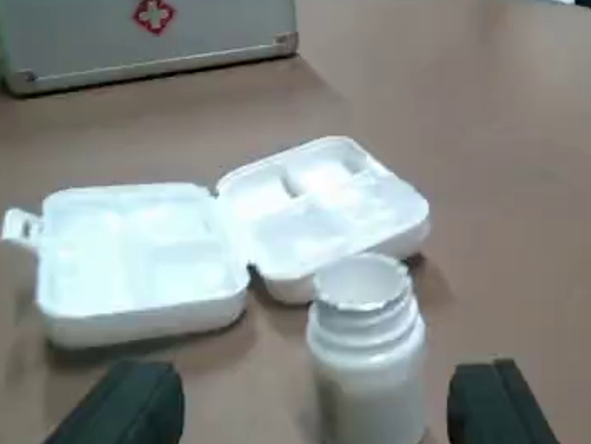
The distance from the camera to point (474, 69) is 51.4 centimetres.
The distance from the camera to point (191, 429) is 21.1 centimetres.
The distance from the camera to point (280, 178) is 33.1 centimetres.
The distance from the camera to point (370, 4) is 78.9 centimetres.
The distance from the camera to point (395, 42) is 61.2 centimetres.
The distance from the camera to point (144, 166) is 40.4 centimetres.
